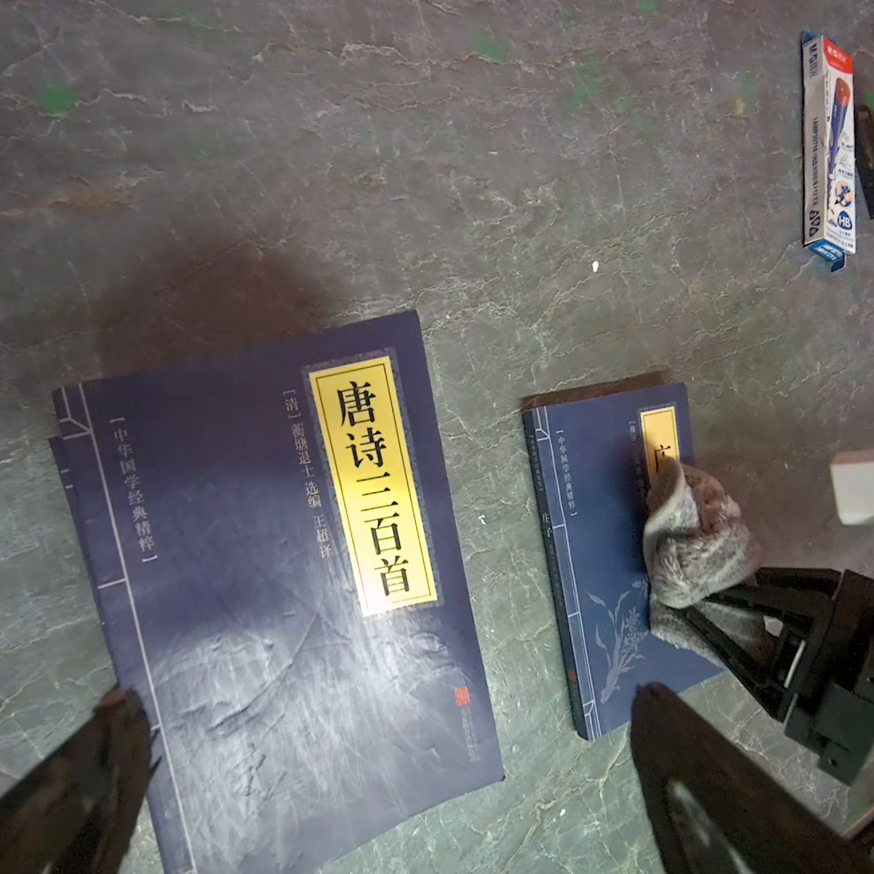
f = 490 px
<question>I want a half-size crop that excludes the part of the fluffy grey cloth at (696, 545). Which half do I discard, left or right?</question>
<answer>right</answer>
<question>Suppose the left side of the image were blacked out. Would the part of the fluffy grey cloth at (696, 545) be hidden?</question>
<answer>no</answer>
